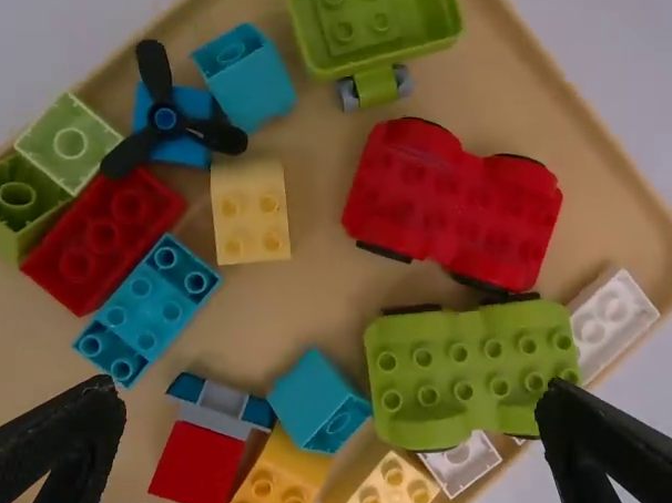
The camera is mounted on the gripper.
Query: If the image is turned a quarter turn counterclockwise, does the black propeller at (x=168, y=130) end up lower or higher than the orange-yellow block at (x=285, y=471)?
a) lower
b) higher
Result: a
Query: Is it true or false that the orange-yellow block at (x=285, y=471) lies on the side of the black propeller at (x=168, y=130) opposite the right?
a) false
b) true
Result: a
